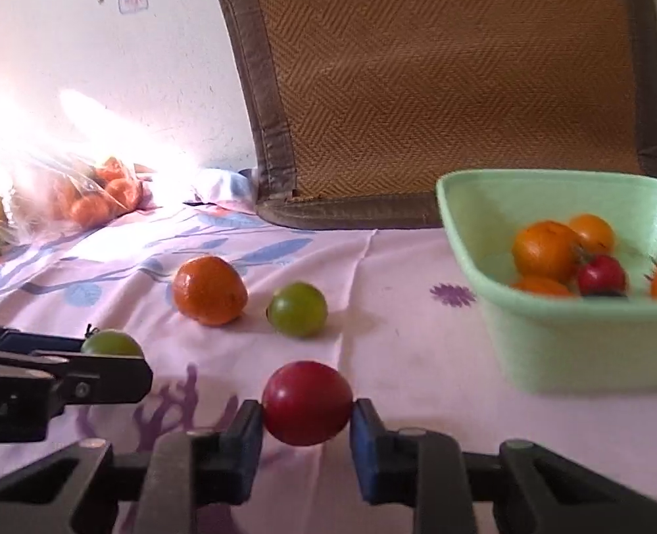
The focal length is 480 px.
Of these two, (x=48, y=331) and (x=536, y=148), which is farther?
(x=536, y=148)

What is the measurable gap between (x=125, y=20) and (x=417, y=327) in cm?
42.1

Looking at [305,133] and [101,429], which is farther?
[305,133]

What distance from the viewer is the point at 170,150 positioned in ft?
1.607

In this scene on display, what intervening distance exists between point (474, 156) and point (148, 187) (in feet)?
1.065

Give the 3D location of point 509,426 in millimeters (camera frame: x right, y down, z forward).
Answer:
(70, 60, 173)

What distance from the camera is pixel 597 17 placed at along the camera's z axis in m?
0.336

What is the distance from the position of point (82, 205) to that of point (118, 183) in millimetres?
50

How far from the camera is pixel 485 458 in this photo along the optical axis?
8.7 cm

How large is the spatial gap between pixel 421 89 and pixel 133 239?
27.8 centimetres

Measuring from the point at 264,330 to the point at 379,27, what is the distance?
0.945ft

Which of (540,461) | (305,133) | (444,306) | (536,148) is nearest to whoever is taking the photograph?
(540,461)

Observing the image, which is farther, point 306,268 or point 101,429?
point 306,268

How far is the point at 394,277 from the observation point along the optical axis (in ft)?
0.945

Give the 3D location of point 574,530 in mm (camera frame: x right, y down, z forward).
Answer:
(36, 37, 57)

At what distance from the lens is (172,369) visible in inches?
8.74

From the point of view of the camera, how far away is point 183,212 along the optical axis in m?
0.453

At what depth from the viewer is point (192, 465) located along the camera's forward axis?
80 mm

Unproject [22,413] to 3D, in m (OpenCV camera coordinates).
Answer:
(-0.080, 0.038, 0.106)

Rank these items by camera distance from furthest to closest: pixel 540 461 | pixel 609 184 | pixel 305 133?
pixel 305 133
pixel 609 184
pixel 540 461

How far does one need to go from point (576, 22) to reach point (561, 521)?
0.417 meters

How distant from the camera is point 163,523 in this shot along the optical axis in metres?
0.060

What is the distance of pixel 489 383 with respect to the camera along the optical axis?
19.7cm
